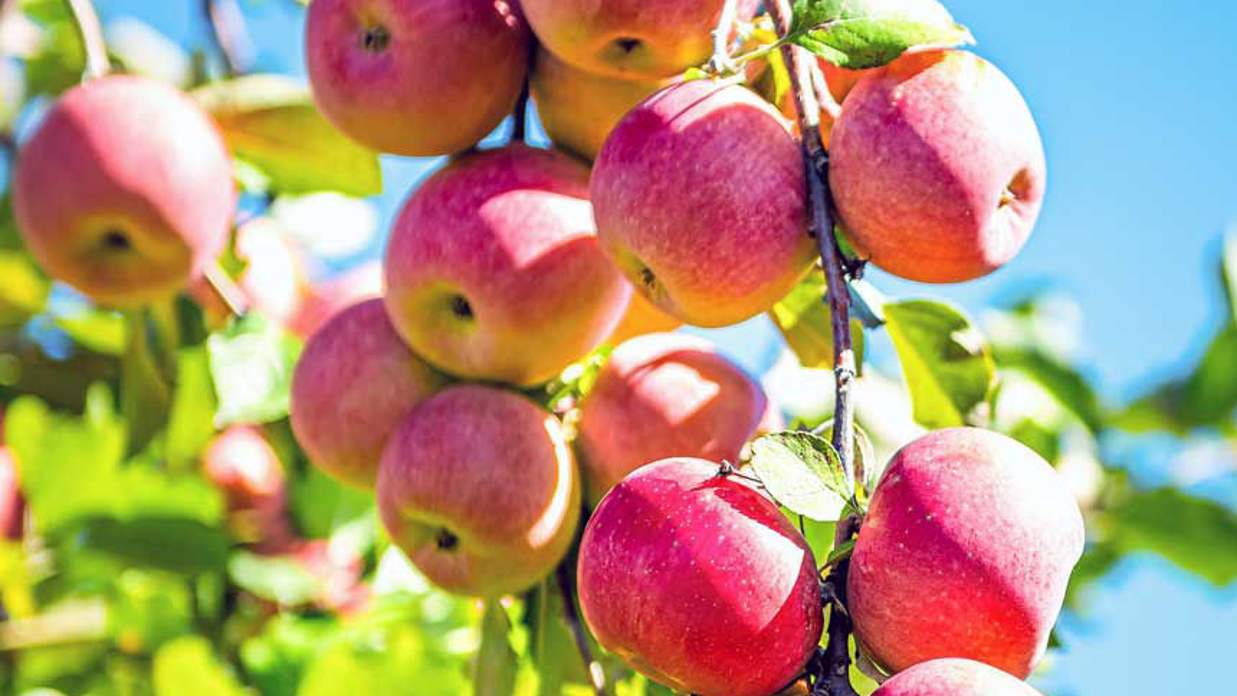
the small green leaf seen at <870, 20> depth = 77 centimetres
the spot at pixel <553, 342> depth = 91 centimetres
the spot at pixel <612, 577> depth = 75 centimetres
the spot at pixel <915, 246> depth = 78 centimetres
